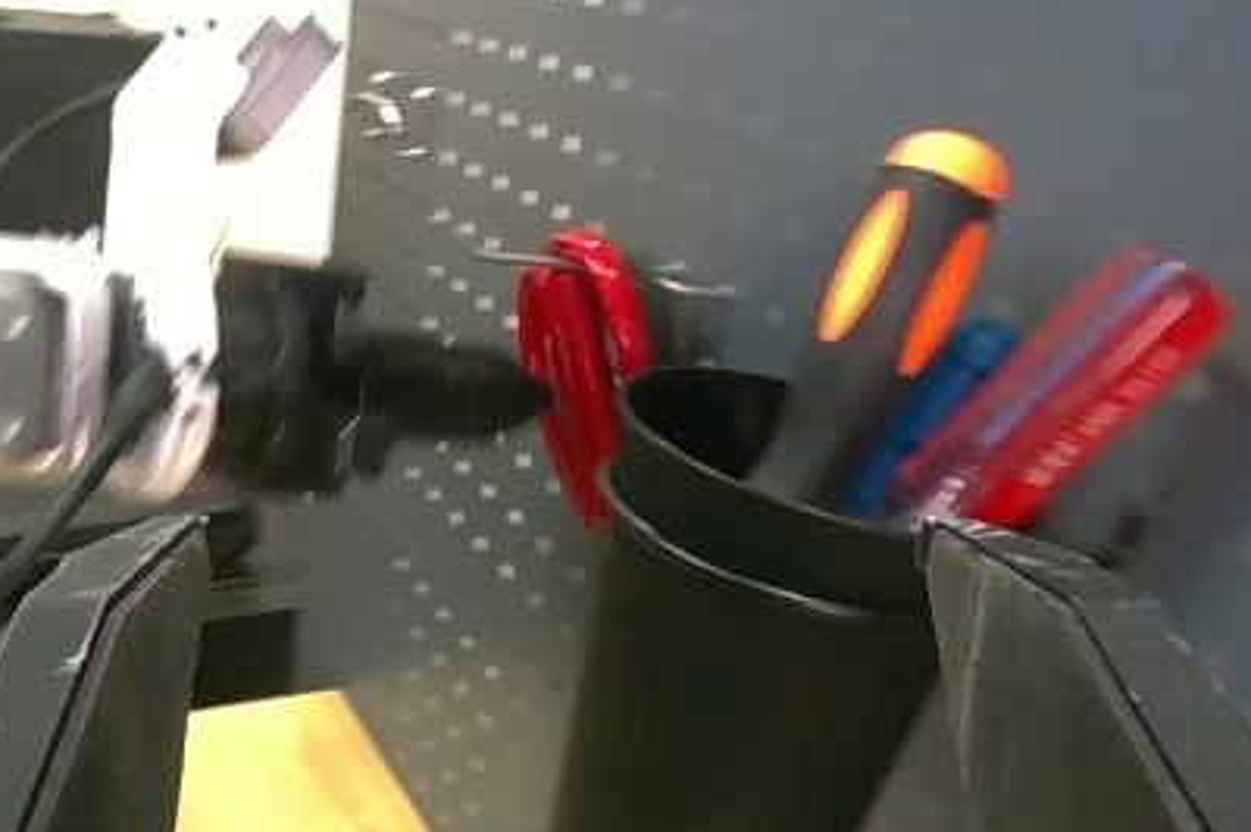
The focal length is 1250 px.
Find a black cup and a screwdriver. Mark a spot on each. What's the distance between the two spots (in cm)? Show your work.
Black cup: pixel (758, 664), depth ≈ 22.2 cm
Screwdriver: pixel (917, 242), depth ≈ 23.5 cm
Difference in the image plane ≈ 8.5 cm
Depth difference = 23.5 − 22.2 = 1.3 cm
Straight-line distance = √(difference in the image plane² + depth difference²) = √(8.5² + 1.3²) = 8.6 cm
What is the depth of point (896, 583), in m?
0.210
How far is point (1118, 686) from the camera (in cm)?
9.1
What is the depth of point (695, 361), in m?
0.377
